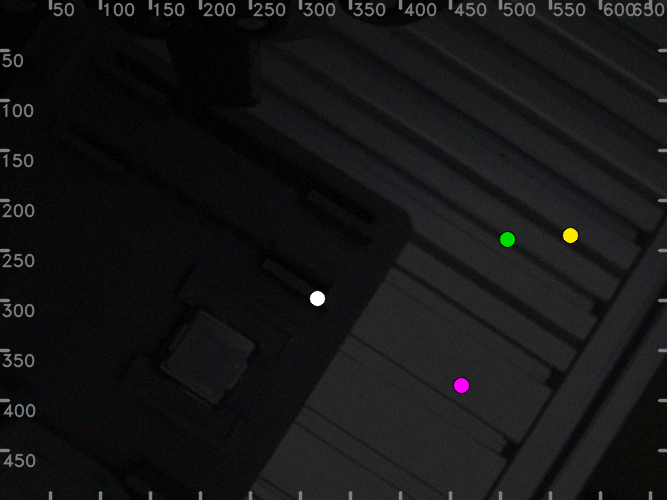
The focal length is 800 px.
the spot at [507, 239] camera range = 38 centimetres
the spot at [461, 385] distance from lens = 38 centimetres
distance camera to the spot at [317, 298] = 34 centimetres
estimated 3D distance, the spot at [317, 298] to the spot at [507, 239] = 10 centimetres
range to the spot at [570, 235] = 39 centimetres
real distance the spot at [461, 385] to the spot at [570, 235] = 9 centimetres
